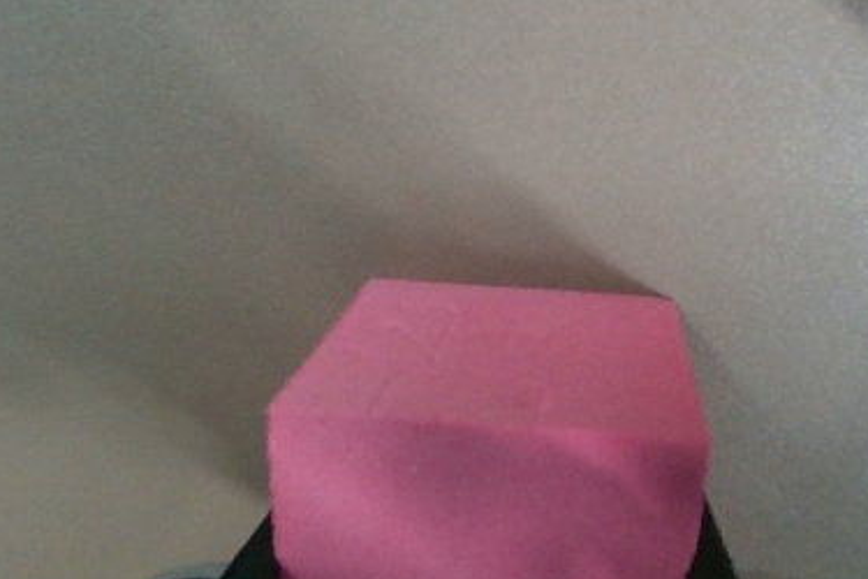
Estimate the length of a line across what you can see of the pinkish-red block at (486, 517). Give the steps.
Physical size ≈ 5.7 cm
Opposite edges: (274, 517), (700, 517)
Size in the image = 700 - 274 = 426 px
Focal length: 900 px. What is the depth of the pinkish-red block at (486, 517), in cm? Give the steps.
Distance = focal length · physical size / size in the image = 900 · 5.7 / 426 = 12.0 cm
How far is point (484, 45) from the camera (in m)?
0.164
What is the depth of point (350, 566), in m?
0.122
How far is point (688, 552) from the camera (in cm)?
12.0
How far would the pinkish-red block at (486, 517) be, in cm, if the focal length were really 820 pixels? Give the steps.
Distance = focal length · physical size / size in the image = 820 · 5.7 / 426 = 11.0 cm
